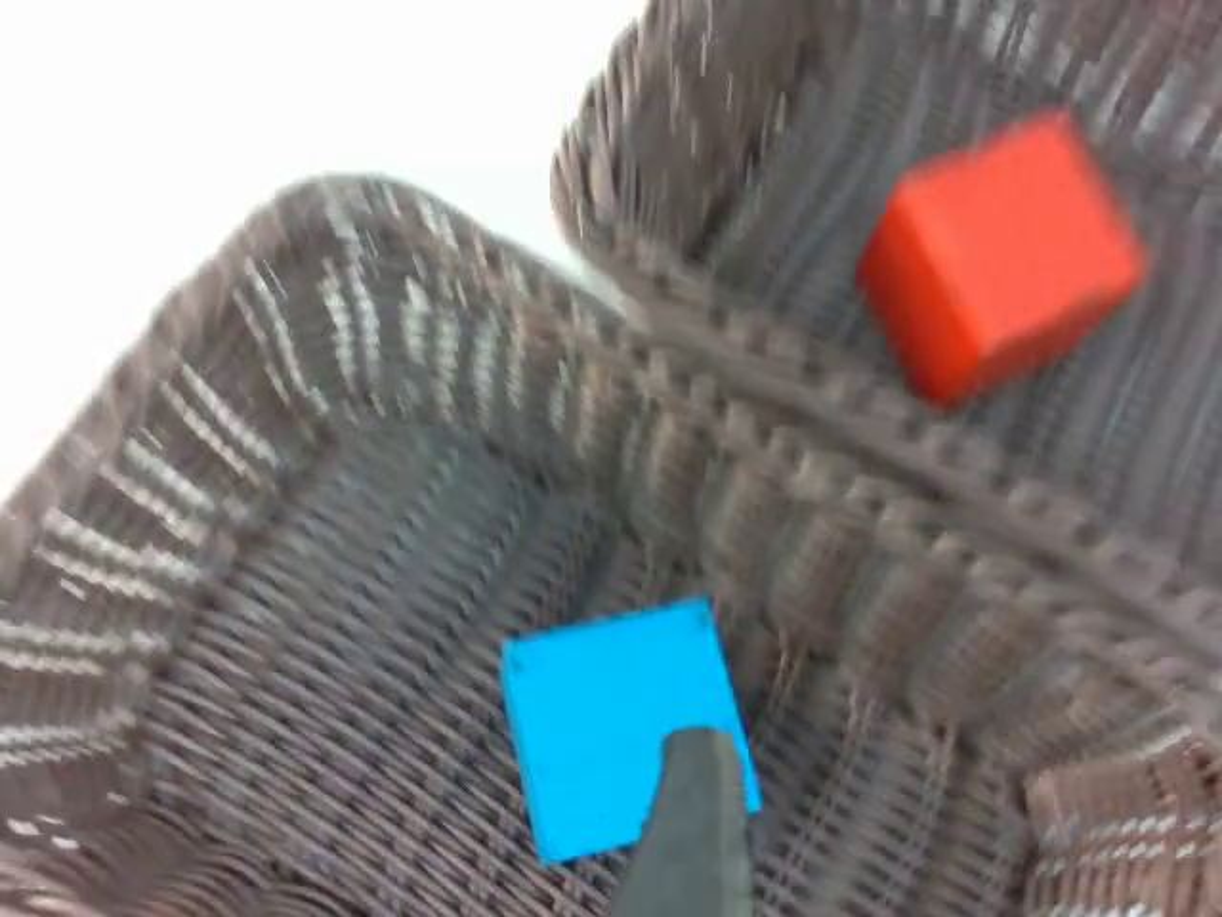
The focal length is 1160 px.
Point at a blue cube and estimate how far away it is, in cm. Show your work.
Location: (600, 692)
Endpoints: (518, 755), (734, 701)
Size in pixels = sqrt((734 - 518)**2 + (755 - 701)**2) = 223 px
Physical size ~ 5.1 cm
Distance from the camera = focal length * physical size / size in pixels = 1160 * 5.1 / 223 = 26.5 cm
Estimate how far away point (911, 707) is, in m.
0.322
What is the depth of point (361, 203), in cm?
30.1
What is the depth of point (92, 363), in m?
0.349
